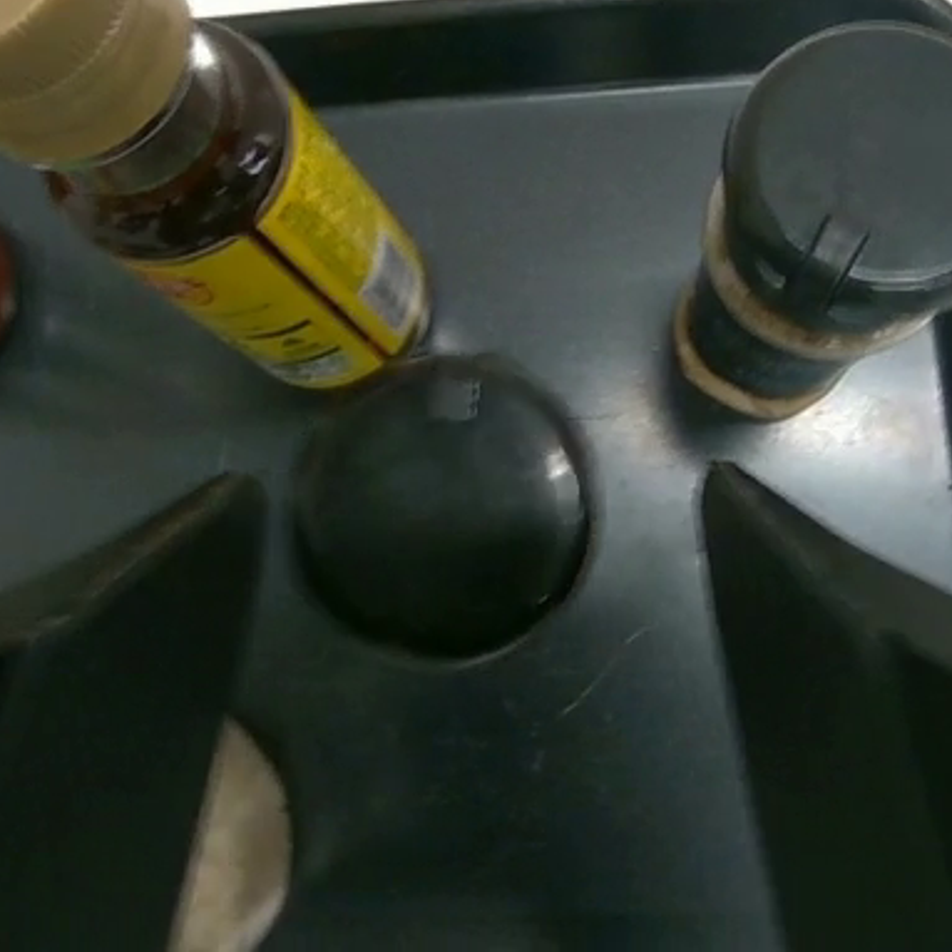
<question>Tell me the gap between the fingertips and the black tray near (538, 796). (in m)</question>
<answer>0.101 meters away.</answer>
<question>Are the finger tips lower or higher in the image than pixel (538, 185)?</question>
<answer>In the image, the finger tips appear lower than pixel (538, 185).</answer>
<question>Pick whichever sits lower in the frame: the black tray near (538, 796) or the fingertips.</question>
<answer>The black tray near (538, 796) is lower in the frame.</answer>
